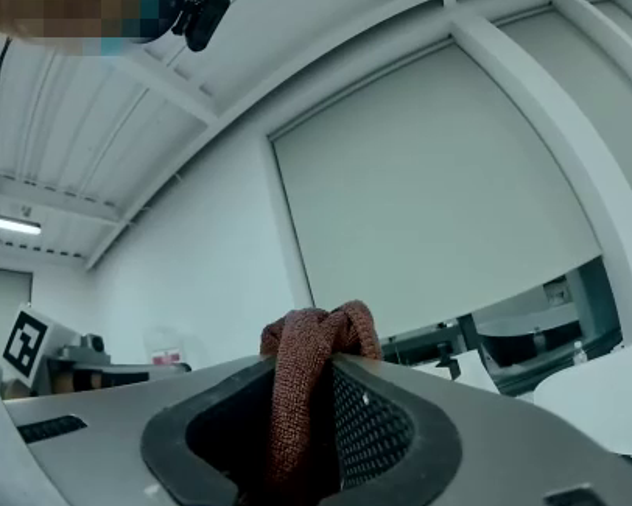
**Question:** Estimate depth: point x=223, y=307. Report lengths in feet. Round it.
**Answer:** 5

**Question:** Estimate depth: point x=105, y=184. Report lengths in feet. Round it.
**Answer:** 6

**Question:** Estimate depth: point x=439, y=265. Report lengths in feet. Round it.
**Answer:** 4

